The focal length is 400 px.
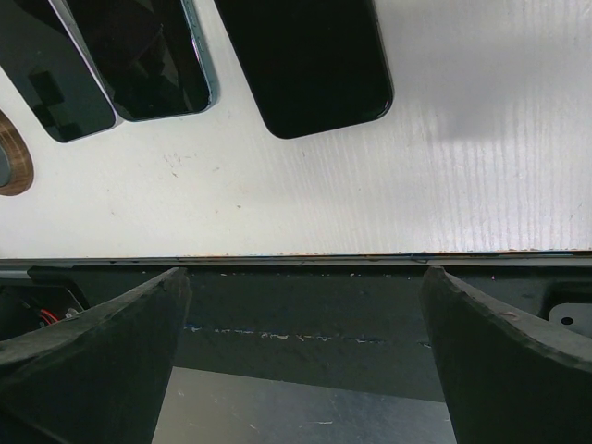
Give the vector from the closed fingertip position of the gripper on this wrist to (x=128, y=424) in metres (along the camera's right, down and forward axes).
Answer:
(-0.046, 0.031, -0.049)

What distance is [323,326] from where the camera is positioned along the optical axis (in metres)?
0.313

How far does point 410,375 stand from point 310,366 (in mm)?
86

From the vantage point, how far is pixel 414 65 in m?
0.184

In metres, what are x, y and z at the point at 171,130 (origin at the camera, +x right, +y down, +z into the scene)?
(-0.078, -0.057, 0.255)

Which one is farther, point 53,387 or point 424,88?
point 424,88

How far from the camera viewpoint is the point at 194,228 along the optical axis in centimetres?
29.9

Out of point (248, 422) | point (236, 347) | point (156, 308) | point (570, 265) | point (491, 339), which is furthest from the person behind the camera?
point (248, 422)

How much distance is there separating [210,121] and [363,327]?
0.598 feet

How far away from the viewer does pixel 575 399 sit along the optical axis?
63mm

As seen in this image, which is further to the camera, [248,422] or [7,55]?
[248,422]

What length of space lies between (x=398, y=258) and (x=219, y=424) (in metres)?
0.353

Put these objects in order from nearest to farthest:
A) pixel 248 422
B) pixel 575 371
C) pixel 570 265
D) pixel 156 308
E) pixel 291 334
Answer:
pixel 575 371, pixel 156 308, pixel 570 265, pixel 291 334, pixel 248 422

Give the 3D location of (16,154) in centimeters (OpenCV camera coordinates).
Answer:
(-21.3, -5.2, 31.0)

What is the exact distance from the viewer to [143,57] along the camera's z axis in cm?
22.3

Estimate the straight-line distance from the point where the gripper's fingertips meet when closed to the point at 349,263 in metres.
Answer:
0.128

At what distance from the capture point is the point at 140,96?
9.38 inches

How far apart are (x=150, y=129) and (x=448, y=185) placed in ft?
0.611

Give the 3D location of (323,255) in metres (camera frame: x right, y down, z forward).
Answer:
(0.019, 0.023, 0.273)

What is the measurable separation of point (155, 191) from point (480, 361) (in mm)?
248

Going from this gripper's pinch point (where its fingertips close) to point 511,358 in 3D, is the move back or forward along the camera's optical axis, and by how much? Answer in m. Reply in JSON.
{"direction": "back", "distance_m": 0.066}

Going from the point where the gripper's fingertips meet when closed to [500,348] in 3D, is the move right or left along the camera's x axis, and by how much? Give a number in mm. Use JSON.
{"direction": "right", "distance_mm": 42}

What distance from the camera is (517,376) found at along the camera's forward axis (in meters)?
0.081

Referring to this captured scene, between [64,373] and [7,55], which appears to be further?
[7,55]

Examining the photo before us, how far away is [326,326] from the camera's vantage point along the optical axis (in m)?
0.311

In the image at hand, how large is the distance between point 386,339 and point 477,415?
0.202m

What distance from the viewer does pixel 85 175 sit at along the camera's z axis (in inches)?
12.08
